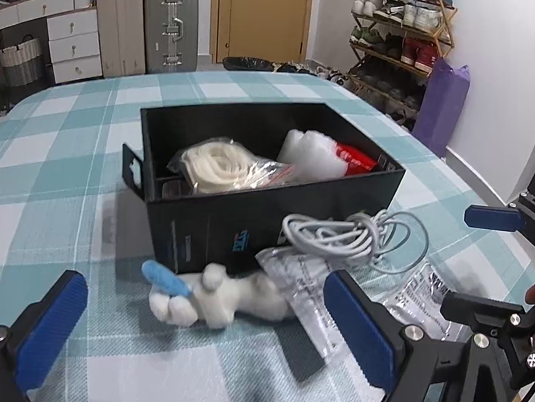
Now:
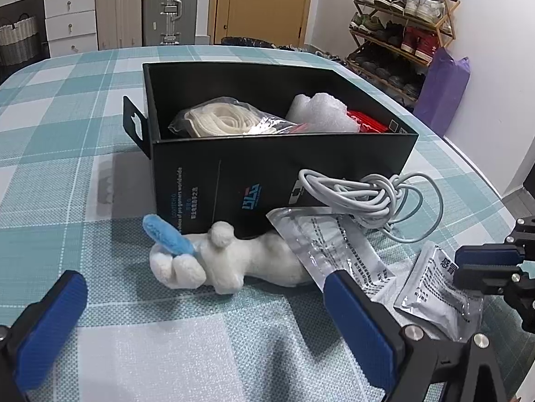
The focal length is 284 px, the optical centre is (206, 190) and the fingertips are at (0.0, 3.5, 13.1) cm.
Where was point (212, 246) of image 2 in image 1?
[203, 288]
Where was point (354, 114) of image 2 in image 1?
[344, 148]
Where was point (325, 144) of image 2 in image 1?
[309, 190]
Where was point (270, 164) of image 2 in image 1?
[257, 212]
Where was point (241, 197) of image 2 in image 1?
[232, 241]
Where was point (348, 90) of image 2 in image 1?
[339, 124]
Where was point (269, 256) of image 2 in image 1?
[257, 294]
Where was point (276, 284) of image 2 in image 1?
[264, 318]
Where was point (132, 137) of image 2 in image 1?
[131, 186]
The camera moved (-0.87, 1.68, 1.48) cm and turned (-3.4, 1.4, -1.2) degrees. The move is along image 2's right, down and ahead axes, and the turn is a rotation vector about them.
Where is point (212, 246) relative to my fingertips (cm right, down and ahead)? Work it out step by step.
Match in image 1: (203, 288)
Lens distortion: too large to triangulate
Depth ≈ 13.2 cm
Right of the camera = (x - centre x) × depth / focal length = (212 - 206) × 13.2 / 284 = 0.3 cm
Down from the camera = (y - centre y) × depth / focal length = (246 - 190) × 13.2 / 284 = 2.6 cm
Offset = (right, down, depth) - fingertips = (0.3, 2.6, 13.2) - (0.0, 3.5, 13.1) = (0.3, -0.9, 0.1) cm
Between the fingers? yes
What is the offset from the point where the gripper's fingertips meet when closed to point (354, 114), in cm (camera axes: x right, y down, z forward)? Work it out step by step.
Match in image 1: (344, 148)
Lens distortion: too large to triangulate
Depth ≈ 19.9 cm
Right of the camera ≈ 11.8 cm
Down from the camera ≈ -6.1 cm
Offset = (right, down, depth) - fingertips = (11.8, -6.1, 19.9) - (0.0, 3.5, 13.1) = (11.8, -9.6, 6.8) cm
Between the fingers? no
